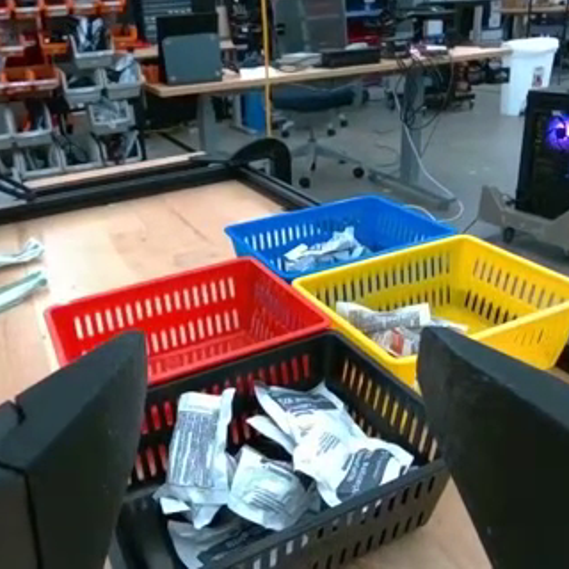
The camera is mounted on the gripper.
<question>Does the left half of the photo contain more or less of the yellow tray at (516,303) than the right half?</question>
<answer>Less</answer>
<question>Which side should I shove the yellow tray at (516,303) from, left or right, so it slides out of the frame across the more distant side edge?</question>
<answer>Right</answer>
